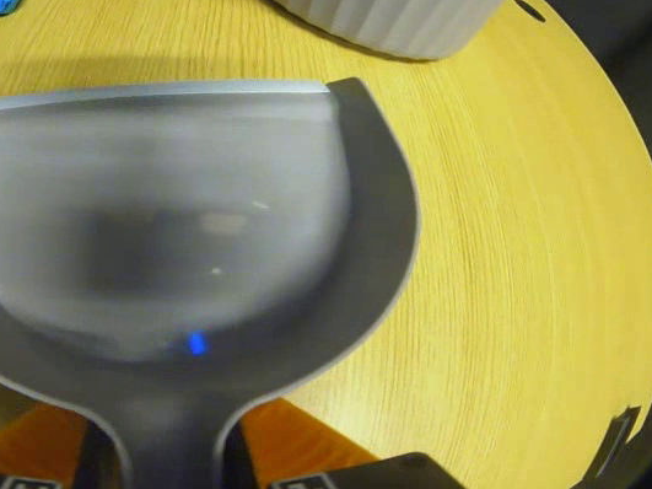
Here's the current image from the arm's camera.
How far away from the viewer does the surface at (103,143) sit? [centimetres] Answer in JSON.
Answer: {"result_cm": 14.4}
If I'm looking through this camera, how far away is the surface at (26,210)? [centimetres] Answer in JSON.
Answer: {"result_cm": 12.6}
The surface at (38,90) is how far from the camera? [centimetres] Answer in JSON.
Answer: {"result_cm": 14.6}
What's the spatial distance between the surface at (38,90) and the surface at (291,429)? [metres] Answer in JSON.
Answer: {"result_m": 0.209}
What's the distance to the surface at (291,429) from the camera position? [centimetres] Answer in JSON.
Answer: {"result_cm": 11.1}
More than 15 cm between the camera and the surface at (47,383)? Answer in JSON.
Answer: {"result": false}
